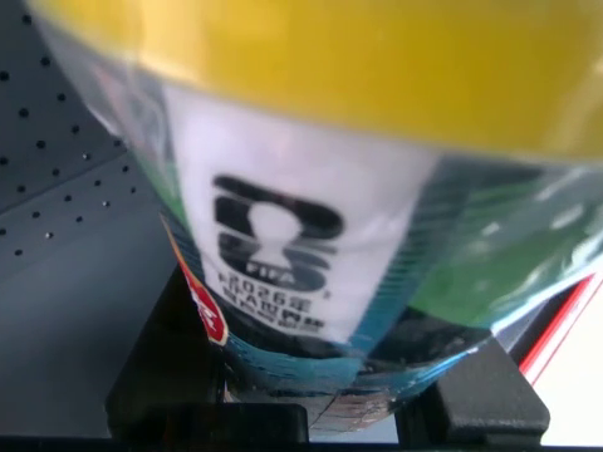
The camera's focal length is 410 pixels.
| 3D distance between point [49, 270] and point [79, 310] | 4.5cm |
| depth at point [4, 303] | 27.1cm |
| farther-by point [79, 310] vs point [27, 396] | 3.9cm |
